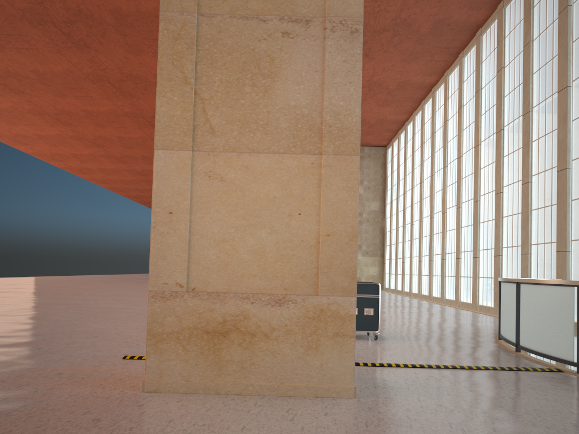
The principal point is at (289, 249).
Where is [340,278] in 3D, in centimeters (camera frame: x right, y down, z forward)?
(74, 41, 727)

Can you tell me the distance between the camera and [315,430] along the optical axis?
5.68 meters

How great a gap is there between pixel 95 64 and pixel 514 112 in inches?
1198

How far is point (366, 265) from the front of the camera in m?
61.2

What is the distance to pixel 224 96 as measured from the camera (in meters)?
7.41

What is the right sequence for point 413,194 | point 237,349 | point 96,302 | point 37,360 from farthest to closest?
point 413,194, point 96,302, point 37,360, point 237,349

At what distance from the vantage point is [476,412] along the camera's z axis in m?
6.64

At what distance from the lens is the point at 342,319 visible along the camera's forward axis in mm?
7246

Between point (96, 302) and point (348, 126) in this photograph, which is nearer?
point (348, 126)

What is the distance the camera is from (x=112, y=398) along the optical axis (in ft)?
22.3

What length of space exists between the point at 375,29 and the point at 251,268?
95.8ft

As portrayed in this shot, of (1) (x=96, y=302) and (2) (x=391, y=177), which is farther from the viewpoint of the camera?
(2) (x=391, y=177)

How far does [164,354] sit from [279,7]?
5.38 meters

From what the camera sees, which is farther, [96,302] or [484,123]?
[484,123]

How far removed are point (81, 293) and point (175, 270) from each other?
26.7 meters

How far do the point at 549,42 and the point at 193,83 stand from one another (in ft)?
71.7

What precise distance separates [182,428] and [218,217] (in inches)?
119

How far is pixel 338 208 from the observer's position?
7.31m

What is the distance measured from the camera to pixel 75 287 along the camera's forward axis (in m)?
38.6

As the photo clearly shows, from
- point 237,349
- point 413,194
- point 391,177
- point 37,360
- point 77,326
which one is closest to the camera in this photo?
point 237,349

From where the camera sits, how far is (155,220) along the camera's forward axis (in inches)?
287

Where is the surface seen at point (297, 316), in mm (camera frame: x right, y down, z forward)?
(111, 970, 7246)

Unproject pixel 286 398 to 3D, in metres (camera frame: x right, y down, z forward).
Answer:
(-0.04, 2.10, 7.08)
